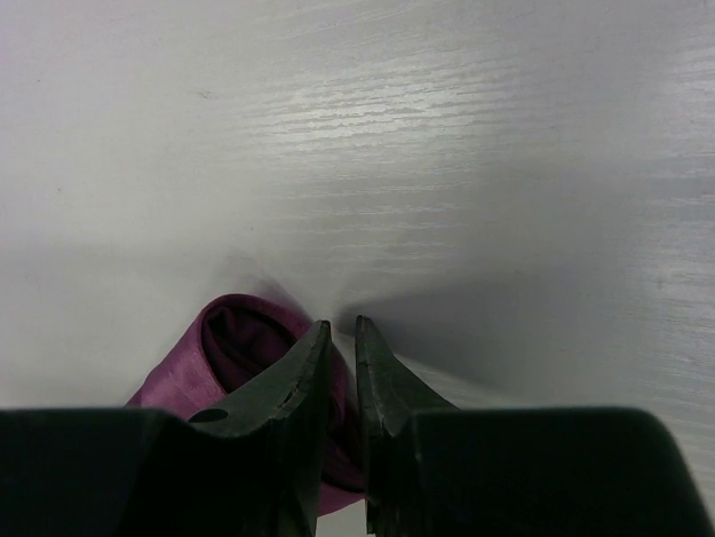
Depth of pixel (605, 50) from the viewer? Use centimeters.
9.6 cm from the camera.

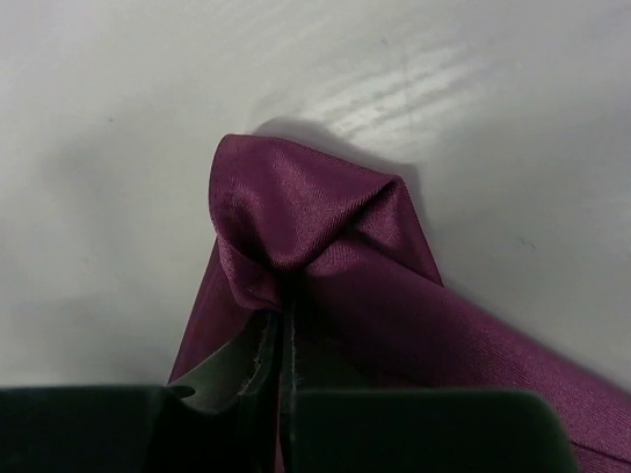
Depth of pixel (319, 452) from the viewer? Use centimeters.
3.1 cm from the camera.

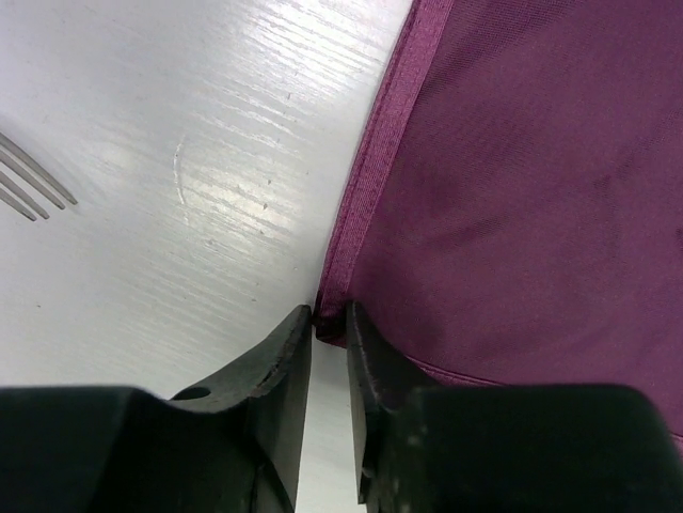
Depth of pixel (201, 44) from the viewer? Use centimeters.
12.4 cm from the camera.

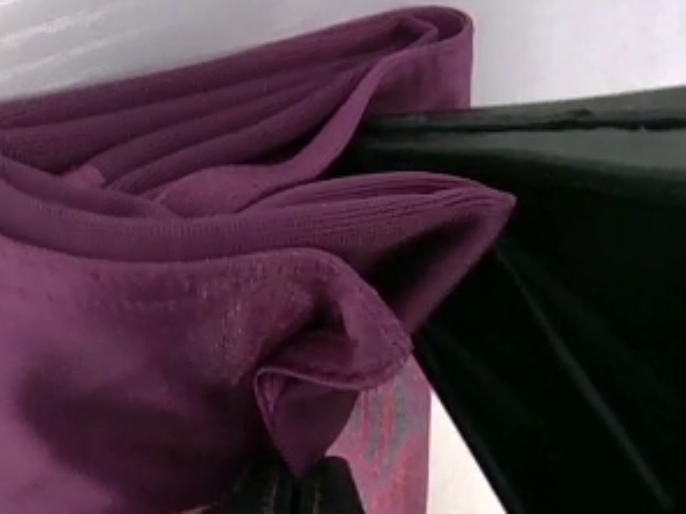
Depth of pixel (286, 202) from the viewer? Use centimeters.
11.9 cm from the camera.

